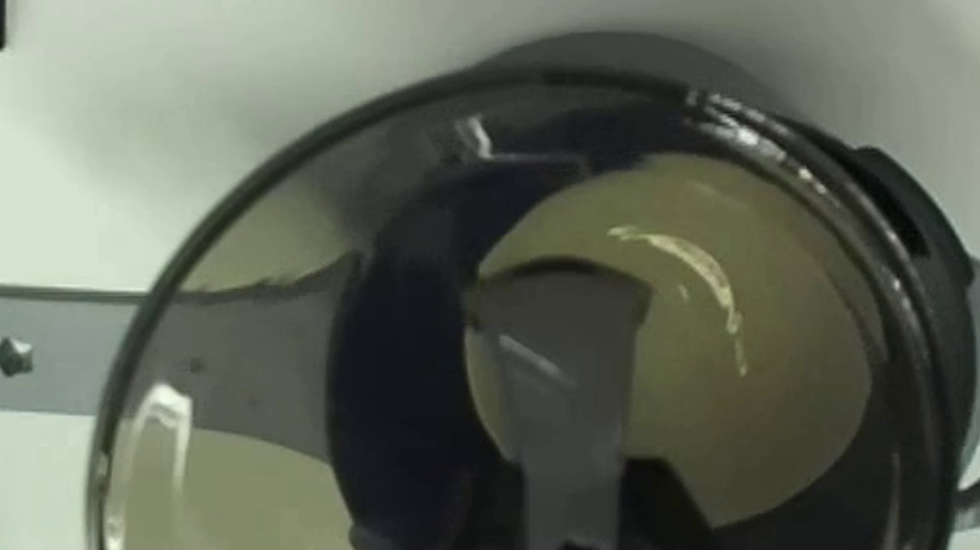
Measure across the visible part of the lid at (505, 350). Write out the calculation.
Physical size ≈ 10.6 cm
Endpoints: (121, 351), (928, 349)
Size in the image = √((928 - 121)² + (351 - 349)²) = 807 px
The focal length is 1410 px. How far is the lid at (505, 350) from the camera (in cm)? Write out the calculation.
Depth = focal length · physical size / size in the image = 1410 · 10.6 / 807 = 18.5 cm
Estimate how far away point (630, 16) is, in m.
0.301
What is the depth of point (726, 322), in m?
0.185
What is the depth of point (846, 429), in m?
0.189
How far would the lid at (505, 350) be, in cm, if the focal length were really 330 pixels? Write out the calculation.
Depth = focal length · physical size / size in the image = 330 · 10.6 / 807 = 4.3 cm
